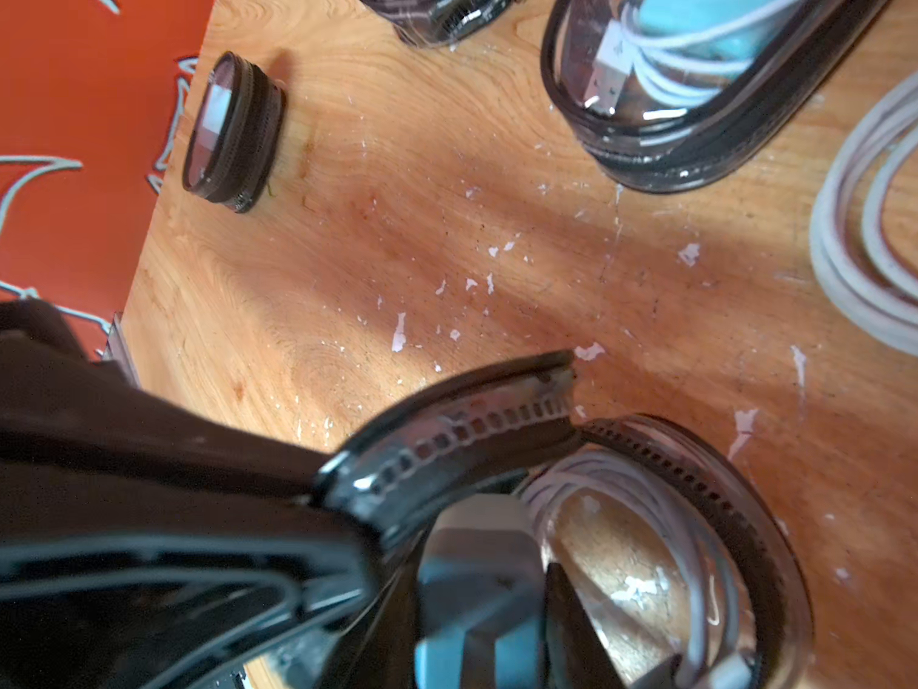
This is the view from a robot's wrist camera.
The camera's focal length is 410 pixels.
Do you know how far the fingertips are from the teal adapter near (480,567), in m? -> 0.018m
